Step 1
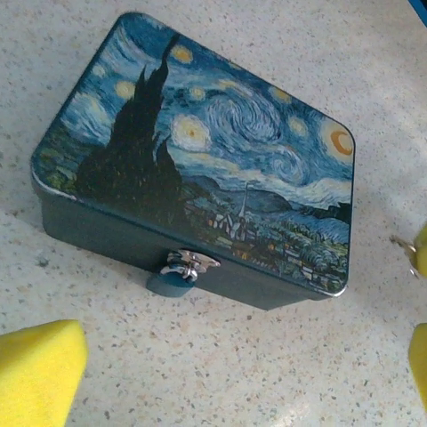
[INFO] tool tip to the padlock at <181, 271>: 10.0 cm
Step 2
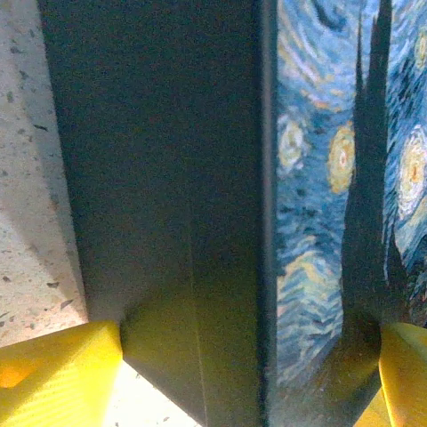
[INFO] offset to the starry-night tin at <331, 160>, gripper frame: right: 1.3 cm, up: 5.5 cm, back: 1.4 cm
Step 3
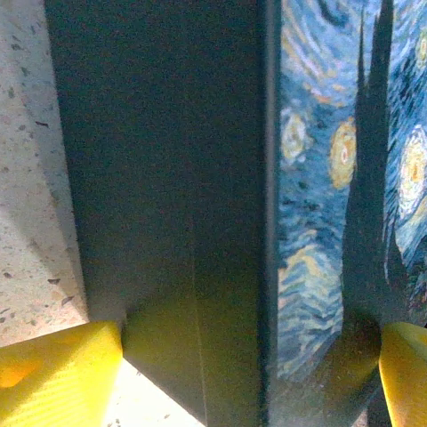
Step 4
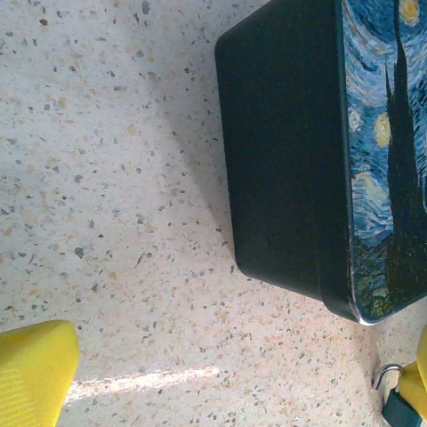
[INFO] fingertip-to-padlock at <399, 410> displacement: right: 11.2 cm, down: 16.9 cm, forward: 9.2 cm
